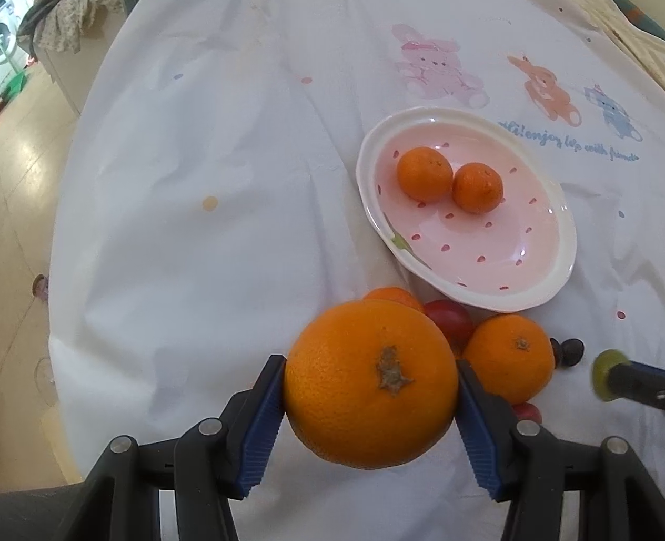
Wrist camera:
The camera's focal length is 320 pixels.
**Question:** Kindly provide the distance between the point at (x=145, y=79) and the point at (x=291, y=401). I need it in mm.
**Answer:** Somewhere around 332 mm.

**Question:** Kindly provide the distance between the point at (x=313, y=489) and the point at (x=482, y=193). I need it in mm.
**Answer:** Somewhere around 234 mm.

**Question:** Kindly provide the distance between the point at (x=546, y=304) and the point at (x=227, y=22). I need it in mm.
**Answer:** Somewhere around 452 mm.

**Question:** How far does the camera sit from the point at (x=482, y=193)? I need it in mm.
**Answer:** 227 mm from the camera.

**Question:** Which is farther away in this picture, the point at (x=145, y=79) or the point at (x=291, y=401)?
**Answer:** The point at (x=145, y=79) lies farther out.

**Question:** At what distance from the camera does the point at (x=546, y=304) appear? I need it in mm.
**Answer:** It's about 221 mm away.

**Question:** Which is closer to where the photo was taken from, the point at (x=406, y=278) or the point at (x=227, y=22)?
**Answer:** The point at (x=406, y=278) is closest.

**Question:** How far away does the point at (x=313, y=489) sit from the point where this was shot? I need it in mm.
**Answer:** Approximately 149 mm.

